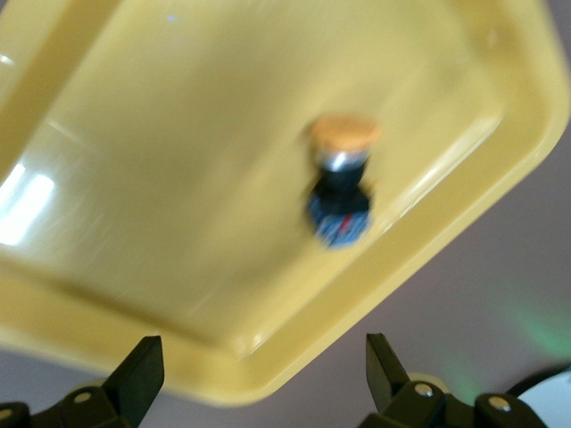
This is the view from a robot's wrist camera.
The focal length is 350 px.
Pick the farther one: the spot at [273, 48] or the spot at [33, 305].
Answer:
The spot at [33, 305].
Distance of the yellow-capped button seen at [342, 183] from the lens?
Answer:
198 mm.
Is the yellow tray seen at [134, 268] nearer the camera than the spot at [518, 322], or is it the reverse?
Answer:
The yellow tray seen at [134, 268].
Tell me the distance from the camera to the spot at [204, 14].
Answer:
162 mm.
